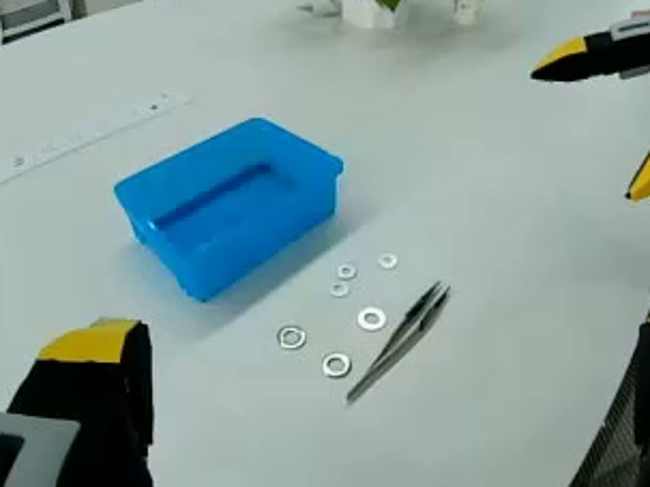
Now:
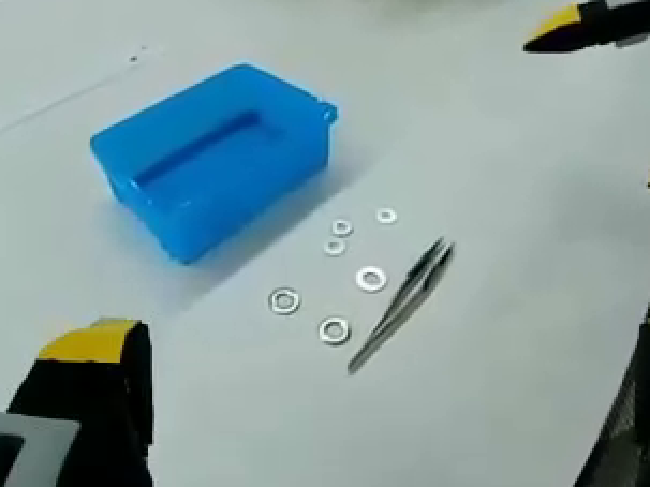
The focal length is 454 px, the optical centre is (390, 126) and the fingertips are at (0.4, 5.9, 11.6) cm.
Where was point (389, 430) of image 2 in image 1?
[383, 457]
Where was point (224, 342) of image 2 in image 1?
[234, 373]
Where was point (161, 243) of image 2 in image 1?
[180, 282]
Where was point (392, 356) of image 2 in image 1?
[389, 389]
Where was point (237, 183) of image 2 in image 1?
[250, 228]
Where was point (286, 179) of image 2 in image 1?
[295, 225]
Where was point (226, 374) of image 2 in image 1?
[235, 403]
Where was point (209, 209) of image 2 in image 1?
[224, 251]
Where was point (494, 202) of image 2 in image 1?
[491, 246]
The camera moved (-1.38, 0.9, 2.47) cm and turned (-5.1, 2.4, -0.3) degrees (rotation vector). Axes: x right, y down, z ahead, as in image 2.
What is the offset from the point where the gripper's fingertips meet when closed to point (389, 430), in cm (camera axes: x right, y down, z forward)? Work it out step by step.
Same point in image 1: (383, 457)
Lens distortion: too large to triangulate
Depth ≈ 20.2 cm
Right of the camera ≈ -0.1 cm
Down from the camera ≈ 16.1 cm
From the fingertips = (right, down, depth) - fingertips = (-0.1, 16.1, 20.2) - (0.4, 5.9, 11.6) = (-0.5, 10.2, 8.6) cm
Is that point where the fingertips would close? no
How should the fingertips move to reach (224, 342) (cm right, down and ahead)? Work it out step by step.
Same point in image 1: (234, 373)
Lens distortion: too large to triangulate
Depth ≈ 23.4 cm
Right of the camera ≈ -9.9 cm
Down from the camera ≈ 12.8 cm
From the fingertips = (right, down, depth) - fingertips = (-9.9, 12.8, 23.4) - (0.4, 5.9, 11.6) = (-10.3, 6.9, 11.8) cm
Is that point where the fingertips would close? no
